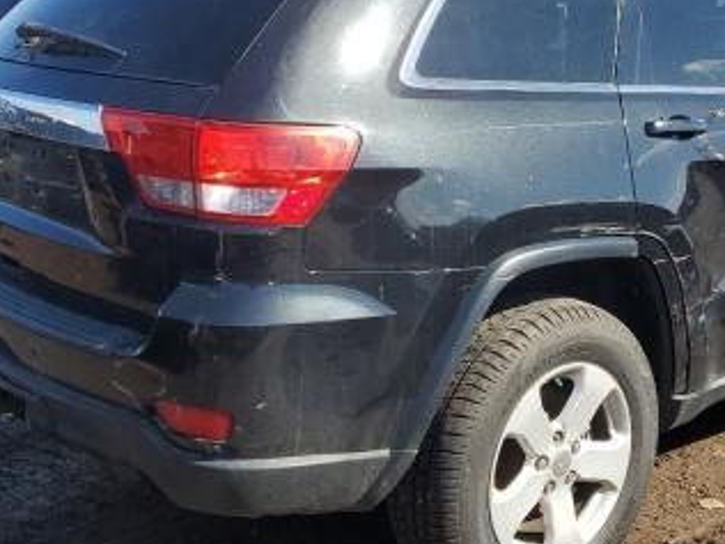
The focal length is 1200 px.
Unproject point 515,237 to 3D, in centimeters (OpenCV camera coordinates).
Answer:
(38, -9, 299)

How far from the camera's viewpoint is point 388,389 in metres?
2.87

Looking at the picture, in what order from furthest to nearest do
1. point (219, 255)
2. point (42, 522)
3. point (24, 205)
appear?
point (42, 522) > point (24, 205) > point (219, 255)

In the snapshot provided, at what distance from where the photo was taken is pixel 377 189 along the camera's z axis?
2787mm

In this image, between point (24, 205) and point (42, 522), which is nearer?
point (24, 205)

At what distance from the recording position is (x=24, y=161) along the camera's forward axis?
327cm

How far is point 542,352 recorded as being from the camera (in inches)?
121

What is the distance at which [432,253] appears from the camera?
286cm

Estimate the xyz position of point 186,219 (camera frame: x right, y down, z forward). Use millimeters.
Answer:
(-390, -120, 2752)

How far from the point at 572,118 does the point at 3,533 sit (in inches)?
83.2

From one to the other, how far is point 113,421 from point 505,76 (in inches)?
51.0

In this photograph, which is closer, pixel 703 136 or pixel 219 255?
pixel 219 255

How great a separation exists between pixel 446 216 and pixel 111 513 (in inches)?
66.7

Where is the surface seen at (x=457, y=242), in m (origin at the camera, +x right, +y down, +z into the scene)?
(0.23, -0.07, 2.89)

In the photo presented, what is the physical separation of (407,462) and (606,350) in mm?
672

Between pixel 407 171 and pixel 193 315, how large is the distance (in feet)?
1.93

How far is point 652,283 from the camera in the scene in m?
3.37

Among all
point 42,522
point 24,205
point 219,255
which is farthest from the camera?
point 42,522

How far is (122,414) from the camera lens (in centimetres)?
294

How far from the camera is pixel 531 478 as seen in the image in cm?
321

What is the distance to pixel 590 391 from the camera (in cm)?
327

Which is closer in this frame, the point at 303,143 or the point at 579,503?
the point at 303,143

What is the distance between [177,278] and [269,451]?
0.45 metres
